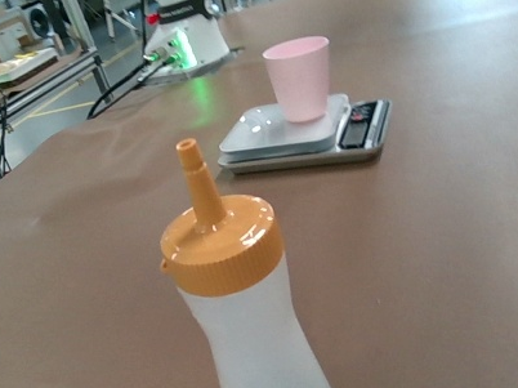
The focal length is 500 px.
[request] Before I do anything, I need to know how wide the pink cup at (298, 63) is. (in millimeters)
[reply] About 67 mm
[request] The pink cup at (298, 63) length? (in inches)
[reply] About 3.9 in
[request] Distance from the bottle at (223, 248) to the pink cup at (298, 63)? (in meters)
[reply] About 0.432 m
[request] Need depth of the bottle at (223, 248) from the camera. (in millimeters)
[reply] About 203 mm
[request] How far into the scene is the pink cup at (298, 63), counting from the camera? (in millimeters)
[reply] About 561 mm
